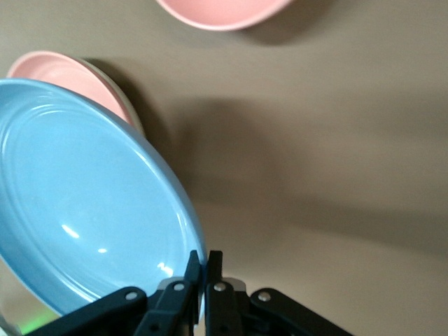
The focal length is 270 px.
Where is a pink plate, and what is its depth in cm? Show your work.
Pixel: (61, 70)
Endpoints: (20, 57), (131, 105)
Span in the image = √((131 - 20)² + (105 - 57)²) = 121 px
Physical span ≈ 12.4 cm
Distance = focal length · physical span / span in the image = 270 · 12.4 / 121 = 27.7 cm
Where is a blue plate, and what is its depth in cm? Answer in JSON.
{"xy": [99, 220], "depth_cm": 19.4}
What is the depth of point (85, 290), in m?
0.221
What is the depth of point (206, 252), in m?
0.146
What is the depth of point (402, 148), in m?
0.202
